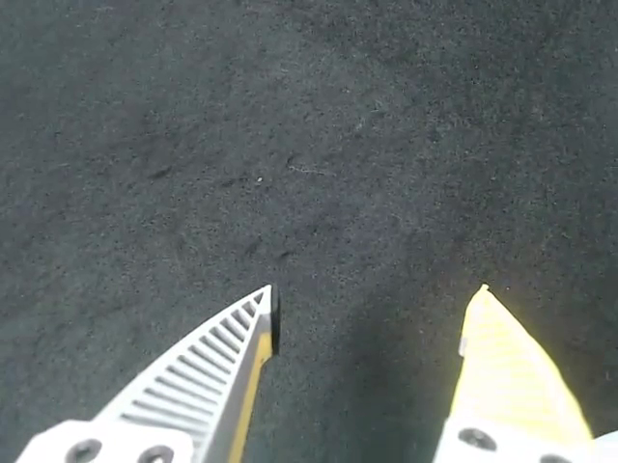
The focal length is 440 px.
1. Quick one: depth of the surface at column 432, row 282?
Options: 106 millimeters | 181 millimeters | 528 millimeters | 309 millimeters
181 millimeters
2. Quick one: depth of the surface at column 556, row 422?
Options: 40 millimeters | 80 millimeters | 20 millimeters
80 millimeters
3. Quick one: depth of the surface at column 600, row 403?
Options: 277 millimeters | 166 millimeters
166 millimeters
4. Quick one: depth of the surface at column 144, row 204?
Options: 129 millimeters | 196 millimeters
196 millimeters
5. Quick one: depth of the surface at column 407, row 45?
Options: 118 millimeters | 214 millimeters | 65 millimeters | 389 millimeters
214 millimeters
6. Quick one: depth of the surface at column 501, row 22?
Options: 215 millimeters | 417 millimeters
215 millimeters
